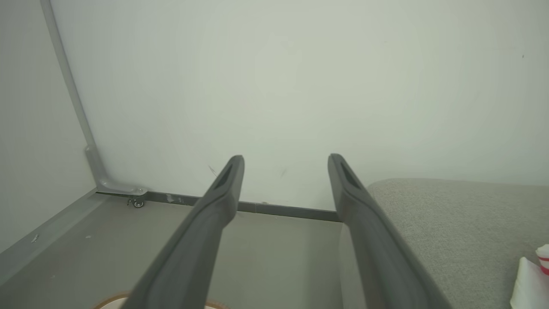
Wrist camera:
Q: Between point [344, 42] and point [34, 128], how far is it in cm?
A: 97.1
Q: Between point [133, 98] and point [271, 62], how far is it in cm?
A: 50.7
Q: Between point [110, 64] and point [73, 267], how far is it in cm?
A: 65.9
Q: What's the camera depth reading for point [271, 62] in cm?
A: 61.3
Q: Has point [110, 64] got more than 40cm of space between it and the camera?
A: yes
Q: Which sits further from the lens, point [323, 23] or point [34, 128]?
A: point [34, 128]
